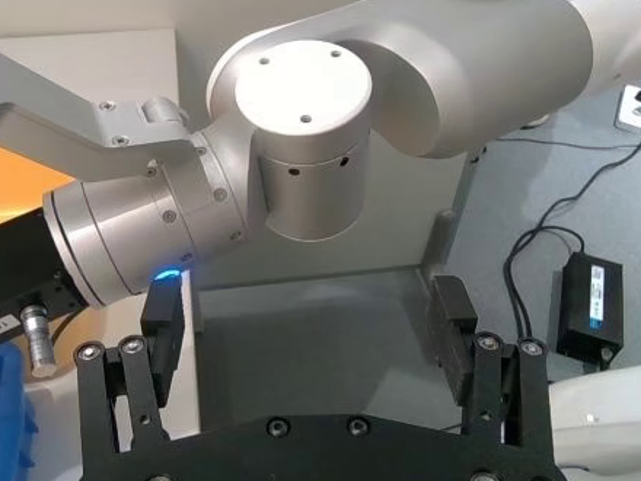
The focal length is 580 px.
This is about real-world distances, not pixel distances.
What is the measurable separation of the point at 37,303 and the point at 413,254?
1158 mm

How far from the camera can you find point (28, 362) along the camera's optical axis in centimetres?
37.3

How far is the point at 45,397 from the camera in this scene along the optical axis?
391 mm

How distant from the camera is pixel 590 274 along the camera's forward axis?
1352 mm

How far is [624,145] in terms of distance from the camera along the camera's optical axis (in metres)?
1.878

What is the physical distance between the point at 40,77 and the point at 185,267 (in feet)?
0.306

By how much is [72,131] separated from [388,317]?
1196 millimetres

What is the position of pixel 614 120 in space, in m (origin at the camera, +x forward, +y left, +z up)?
(1.985, -0.996, 0.410)

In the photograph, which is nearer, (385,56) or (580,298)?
(385,56)

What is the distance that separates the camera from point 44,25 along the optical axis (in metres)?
0.710

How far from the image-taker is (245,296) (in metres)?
1.328

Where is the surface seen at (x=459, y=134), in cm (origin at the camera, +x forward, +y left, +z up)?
(28.3, -6.8, 5.2)

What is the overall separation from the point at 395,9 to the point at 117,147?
16.1 cm

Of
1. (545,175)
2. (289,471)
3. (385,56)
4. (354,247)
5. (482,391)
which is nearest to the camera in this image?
(289,471)

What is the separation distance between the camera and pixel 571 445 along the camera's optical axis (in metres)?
0.719

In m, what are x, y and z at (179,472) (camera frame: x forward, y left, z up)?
(0.110, 0.027, -0.045)

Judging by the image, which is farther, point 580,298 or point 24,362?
point 580,298

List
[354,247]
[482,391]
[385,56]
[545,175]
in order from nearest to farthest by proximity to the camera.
1. [482,391]
2. [385,56]
3. [354,247]
4. [545,175]

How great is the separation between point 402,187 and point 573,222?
26.63 inches

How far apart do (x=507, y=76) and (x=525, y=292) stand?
1.198m

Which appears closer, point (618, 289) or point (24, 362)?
point (24, 362)

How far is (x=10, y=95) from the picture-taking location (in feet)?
0.518

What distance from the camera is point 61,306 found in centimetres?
22.4
